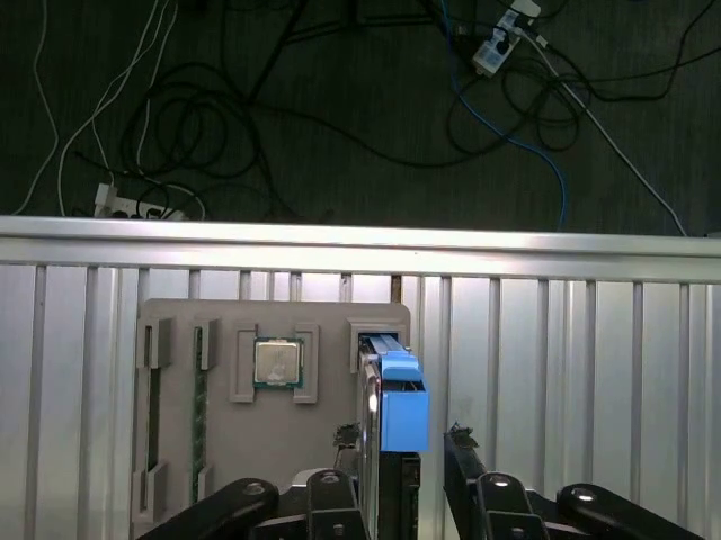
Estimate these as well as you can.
Jaw opening for the processor chip seen at (278, 357)? In metres, please.
0.035
Looking at this photo, what's the depth of the processor chip seen at (278, 357)? In metres, please.
0.332
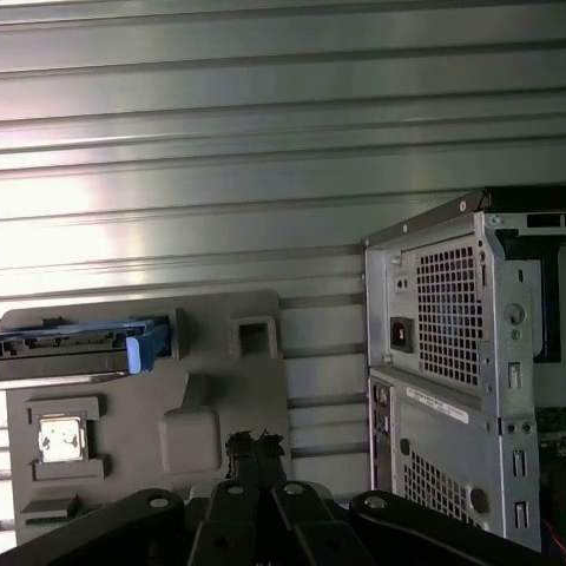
Looking at this photo, what's the depth of the processor chip seen at (61, 433)? In metres, please.
0.349
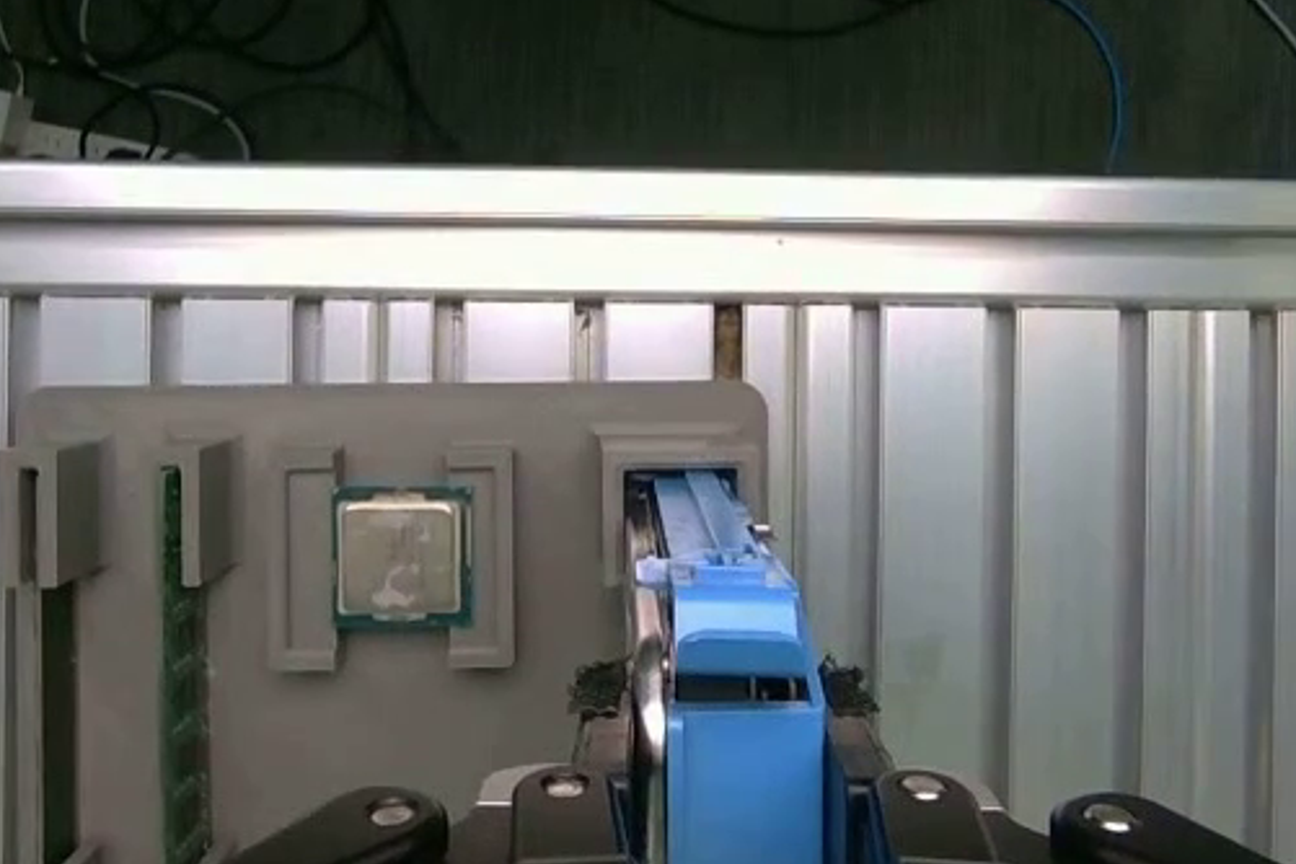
Looking at this photo, what's the depth of the processor chip seen at (404, 536)? In metres, please.
0.271
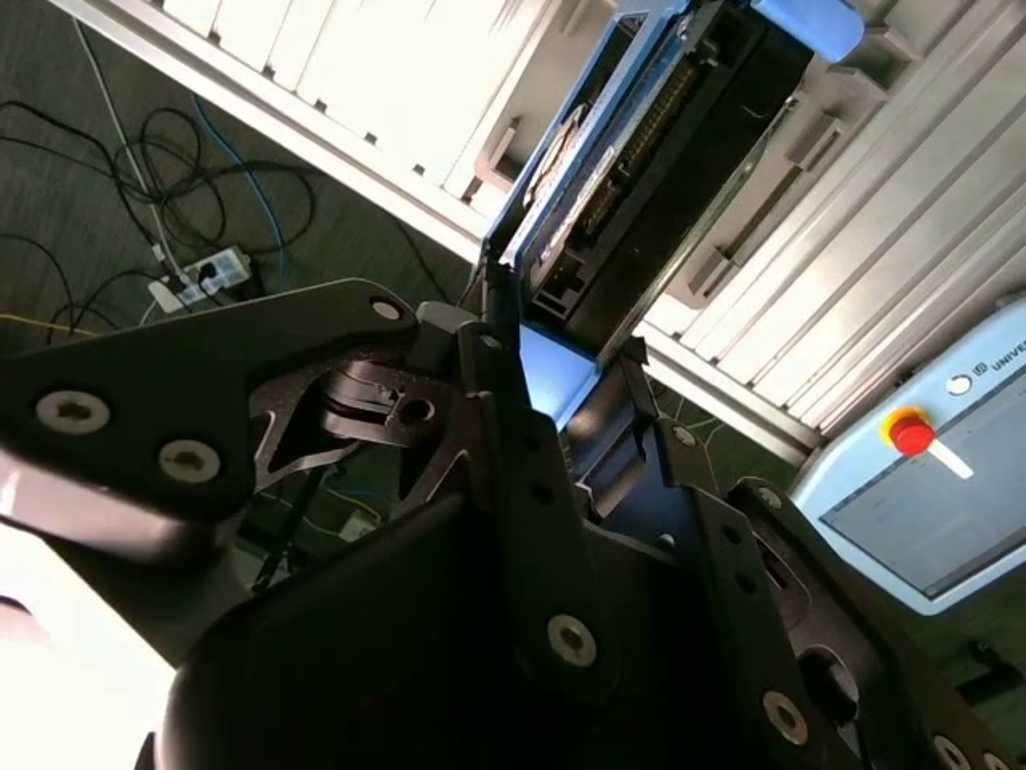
Looking at this photo, what's the depth of the red button seen at (914, 433)? In metres, please.
0.488
